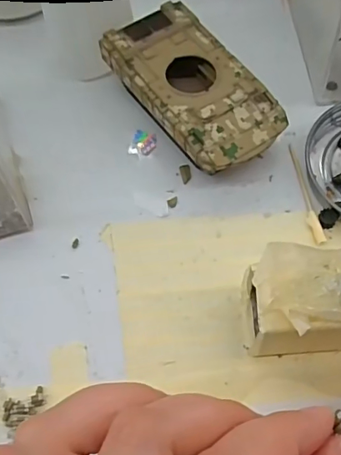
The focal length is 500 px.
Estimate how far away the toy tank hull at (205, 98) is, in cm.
25.5
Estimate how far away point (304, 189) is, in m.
0.25
